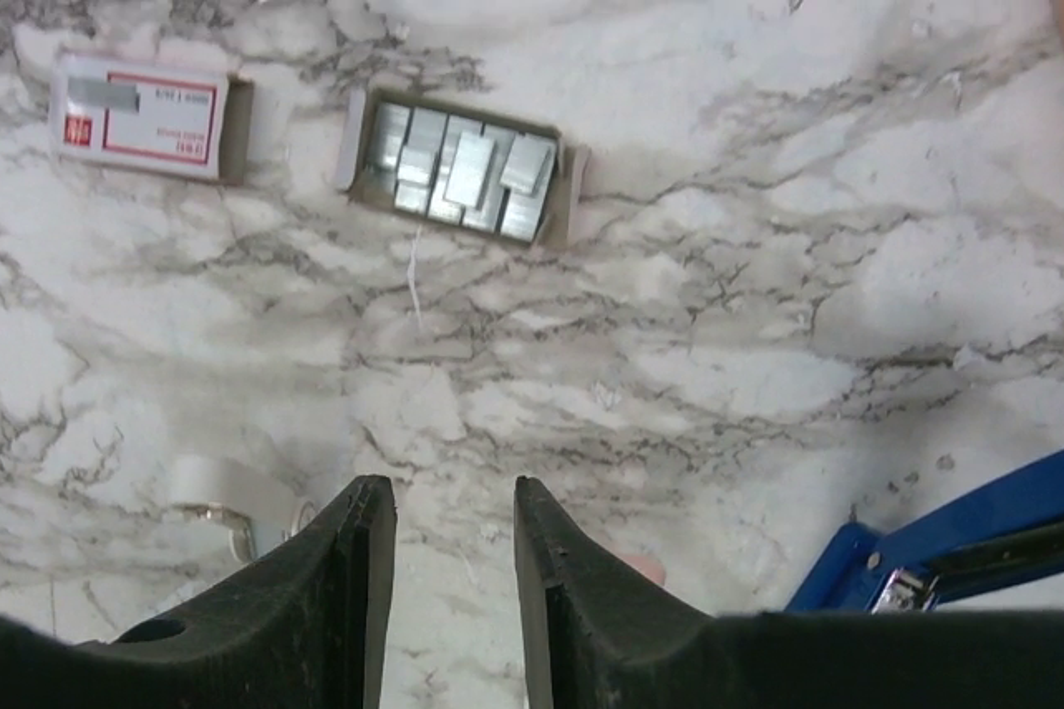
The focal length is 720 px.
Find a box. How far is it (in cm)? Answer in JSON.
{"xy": [148, 116], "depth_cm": 25.4}
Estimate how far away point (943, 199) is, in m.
0.237
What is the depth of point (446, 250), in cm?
26.3
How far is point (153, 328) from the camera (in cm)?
28.4
